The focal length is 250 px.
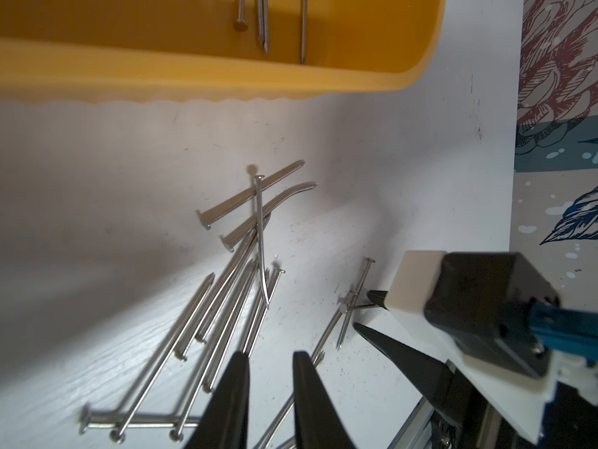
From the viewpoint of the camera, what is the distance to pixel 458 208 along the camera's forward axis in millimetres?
350

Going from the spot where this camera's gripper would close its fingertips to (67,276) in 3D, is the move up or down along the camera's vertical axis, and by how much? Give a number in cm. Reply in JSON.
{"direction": "up", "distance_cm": 3.0}

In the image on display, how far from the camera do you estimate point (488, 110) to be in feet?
1.26

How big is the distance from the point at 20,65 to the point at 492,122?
50.5 cm

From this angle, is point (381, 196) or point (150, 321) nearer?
point (150, 321)

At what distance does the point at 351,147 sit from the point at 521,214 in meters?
0.58

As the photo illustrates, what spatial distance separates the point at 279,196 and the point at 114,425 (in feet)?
0.42

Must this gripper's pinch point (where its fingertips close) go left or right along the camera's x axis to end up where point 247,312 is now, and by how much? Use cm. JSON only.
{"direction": "left", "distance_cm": 2.1}

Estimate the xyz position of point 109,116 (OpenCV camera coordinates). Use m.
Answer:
(-0.075, -0.040, 0.091)

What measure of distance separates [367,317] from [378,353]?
0.04m

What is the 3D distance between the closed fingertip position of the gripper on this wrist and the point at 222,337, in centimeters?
5.2

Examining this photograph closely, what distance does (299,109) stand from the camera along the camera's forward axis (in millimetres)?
155

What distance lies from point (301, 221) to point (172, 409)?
11.9 cm

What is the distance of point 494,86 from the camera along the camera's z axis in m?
0.39

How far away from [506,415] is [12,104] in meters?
0.24

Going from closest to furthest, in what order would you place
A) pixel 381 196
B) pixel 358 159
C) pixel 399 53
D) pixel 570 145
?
pixel 399 53 < pixel 358 159 < pixel 381 196 < pixel 570 145

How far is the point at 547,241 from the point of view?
1.851 feet

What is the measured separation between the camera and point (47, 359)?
0.285 ft

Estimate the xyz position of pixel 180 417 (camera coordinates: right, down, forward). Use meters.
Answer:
(-0.061, 0.092, 0.125)

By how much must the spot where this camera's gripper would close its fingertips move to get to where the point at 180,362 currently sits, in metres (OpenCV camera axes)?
(-0.050, 0.016, 0.026)

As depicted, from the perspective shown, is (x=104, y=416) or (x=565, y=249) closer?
(x=104, y=416)

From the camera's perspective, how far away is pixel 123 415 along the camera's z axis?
4.22 inches

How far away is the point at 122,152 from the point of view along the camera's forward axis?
9.6 cm

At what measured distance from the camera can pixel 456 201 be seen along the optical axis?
13.47 inches

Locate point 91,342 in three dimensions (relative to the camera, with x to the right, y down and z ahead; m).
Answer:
(-0.086, 0.045, 0.096)

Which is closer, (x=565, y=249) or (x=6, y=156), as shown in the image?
(x=6, y=156)

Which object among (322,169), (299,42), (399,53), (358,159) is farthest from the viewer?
(358,159)
